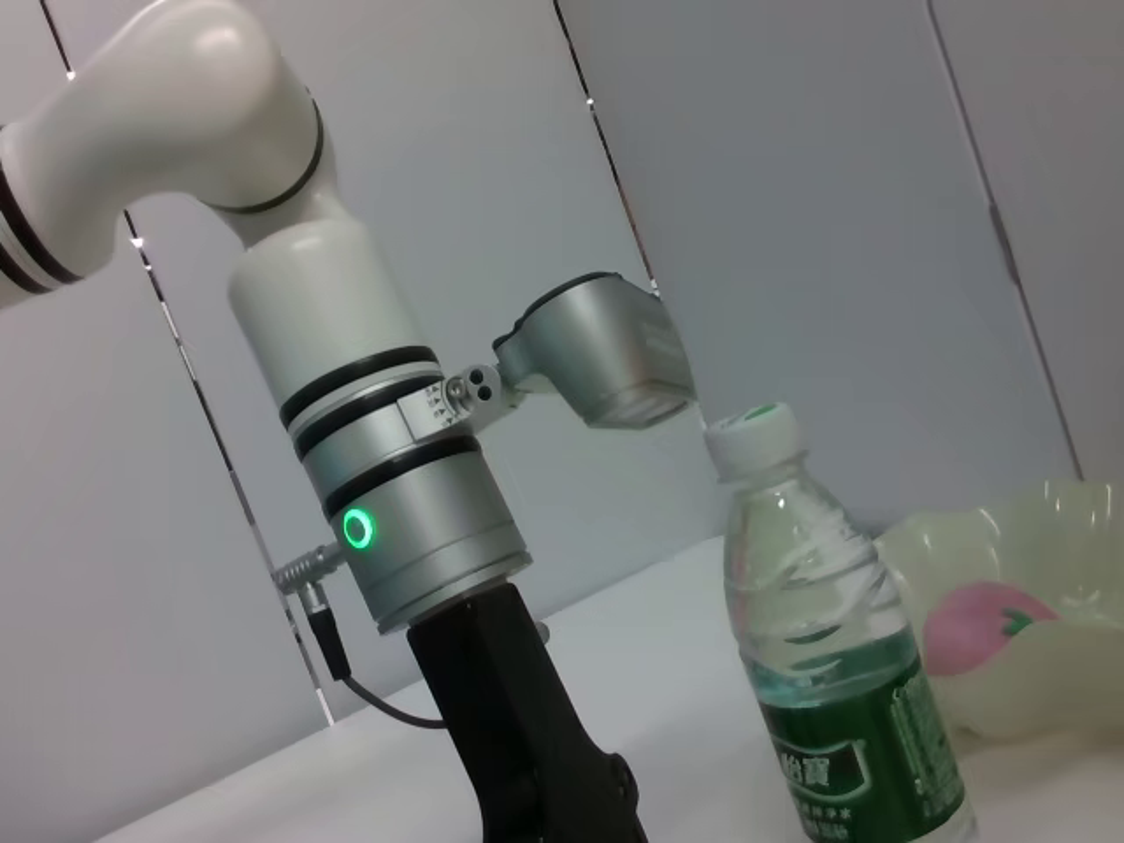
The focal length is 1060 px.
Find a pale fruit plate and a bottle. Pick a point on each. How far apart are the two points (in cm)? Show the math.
Pale fruit plate: at (1024, 659), depth ≈ 41.5 cm
Bottle: at (817, 619), depth ≈ 36.1 cm
Offset in the image plane ≈ 9.5 cm
Depth offset = 41.5 - 36.1 = 5.4 cm
Distance = sqrt(offset in the image plane^2 + depth offset^2) = sqrt(9.5^2 + 5.4^2) = 10.9 cm
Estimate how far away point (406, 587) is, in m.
0.35
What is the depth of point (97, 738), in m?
0.80
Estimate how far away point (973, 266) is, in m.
0.64
